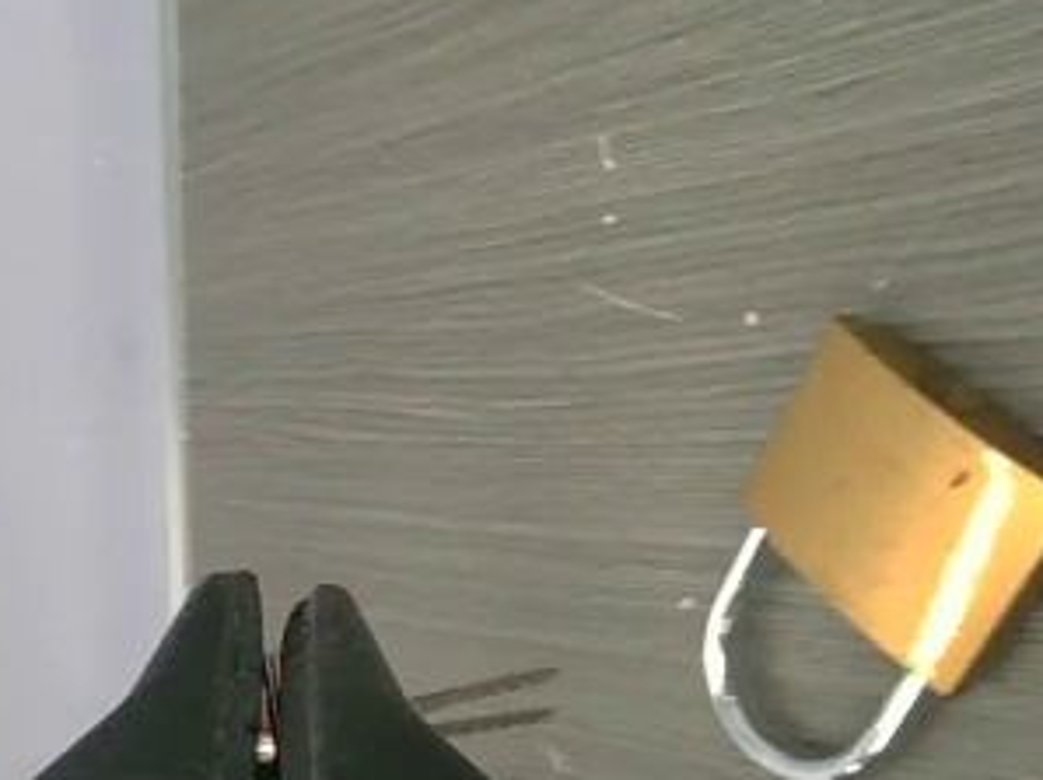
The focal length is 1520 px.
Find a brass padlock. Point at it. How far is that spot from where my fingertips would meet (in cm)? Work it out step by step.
Where the fingertips would meet: pixel (269, 619), depth ~ 14.9 cm
Brass padlock: pixel (911, 501), depth ~ 30.2 cm
Forward = object depth - fingertip depth = 30.2 - 14.9 = 15.3 cm
Right of the fingertips ~ 12.5 cm
Down from the fingertips ~ -0.5 cm
Total distance = sqrt(forward**2 + right**2 + down**2) = sqrt(15.3**2 + 12.5**2 + (-0.5)**2) = 19.8 cm
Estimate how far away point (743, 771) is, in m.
0.364
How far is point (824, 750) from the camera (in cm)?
34.3
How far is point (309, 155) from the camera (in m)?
0.524
